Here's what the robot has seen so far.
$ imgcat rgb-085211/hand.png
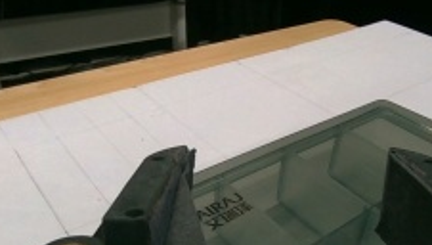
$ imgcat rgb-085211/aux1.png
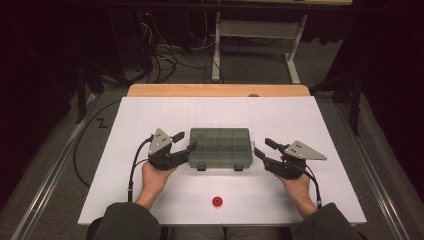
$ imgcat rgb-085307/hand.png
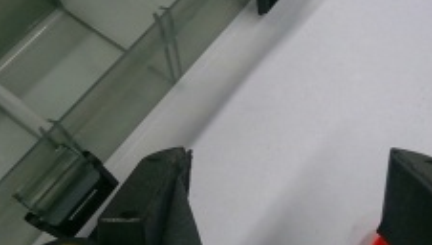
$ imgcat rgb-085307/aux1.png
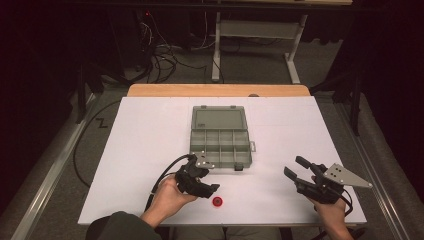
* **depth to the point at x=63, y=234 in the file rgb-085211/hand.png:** 0.8ft
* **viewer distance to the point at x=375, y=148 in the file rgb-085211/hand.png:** 0.8ft
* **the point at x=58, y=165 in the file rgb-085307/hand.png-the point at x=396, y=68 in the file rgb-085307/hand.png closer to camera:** The point at x=58, y=165 in the file rgb-085307/hand.png
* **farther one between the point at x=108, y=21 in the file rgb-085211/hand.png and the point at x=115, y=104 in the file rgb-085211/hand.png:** The point at x=108, y=21 in the file rgb-085211/hand.png
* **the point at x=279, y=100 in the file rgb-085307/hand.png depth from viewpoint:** 0.6ft
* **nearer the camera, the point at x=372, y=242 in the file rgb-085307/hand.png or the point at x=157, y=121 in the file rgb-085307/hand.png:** The point at x=372, y=242 in the file rgb-085307/hand.png
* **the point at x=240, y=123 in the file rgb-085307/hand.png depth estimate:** 0.5ft
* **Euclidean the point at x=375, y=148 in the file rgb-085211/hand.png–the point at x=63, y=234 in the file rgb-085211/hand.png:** 0.6ft
